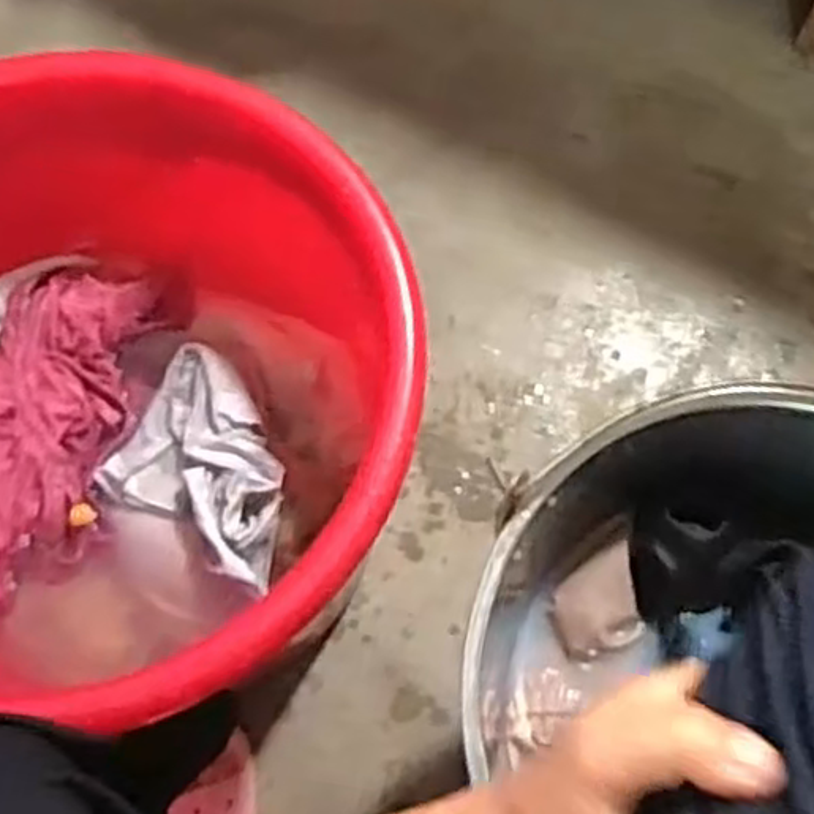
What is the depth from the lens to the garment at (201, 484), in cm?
64.9
